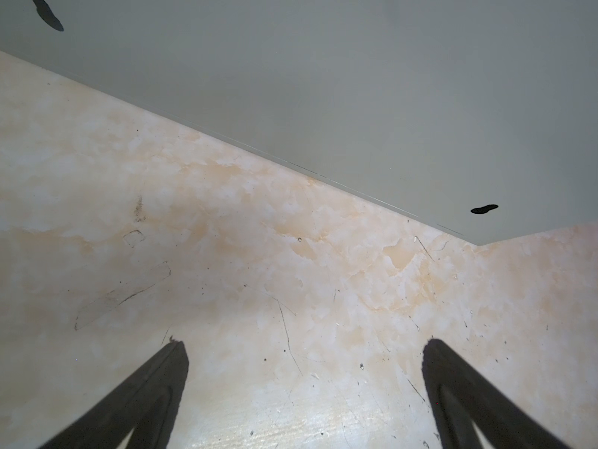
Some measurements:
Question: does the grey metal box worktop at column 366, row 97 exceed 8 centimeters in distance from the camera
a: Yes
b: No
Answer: a: Yes

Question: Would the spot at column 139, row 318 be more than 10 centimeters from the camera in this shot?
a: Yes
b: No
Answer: a: Yes

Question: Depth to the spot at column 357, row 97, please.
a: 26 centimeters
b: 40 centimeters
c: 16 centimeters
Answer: c: 16 centimeters

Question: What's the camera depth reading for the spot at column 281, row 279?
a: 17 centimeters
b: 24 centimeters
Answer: b: 24 centimeters

